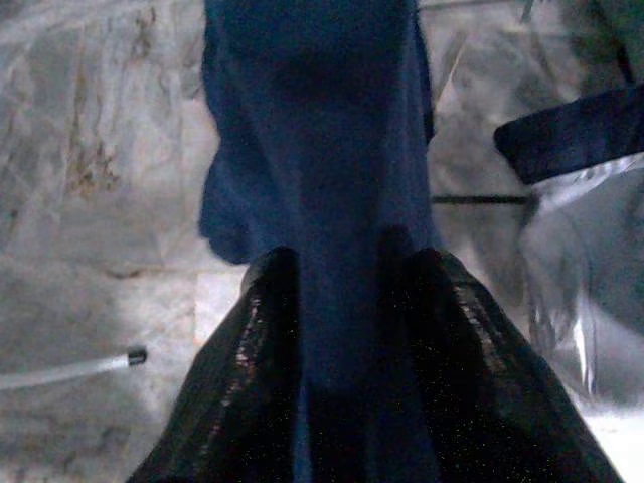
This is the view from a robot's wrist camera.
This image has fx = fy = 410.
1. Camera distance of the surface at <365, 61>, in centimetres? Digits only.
7.5
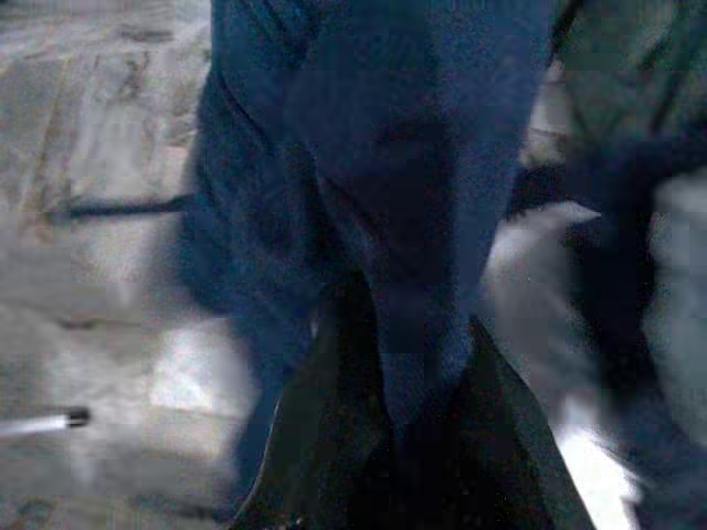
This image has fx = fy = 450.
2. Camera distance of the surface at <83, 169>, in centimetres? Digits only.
100.8
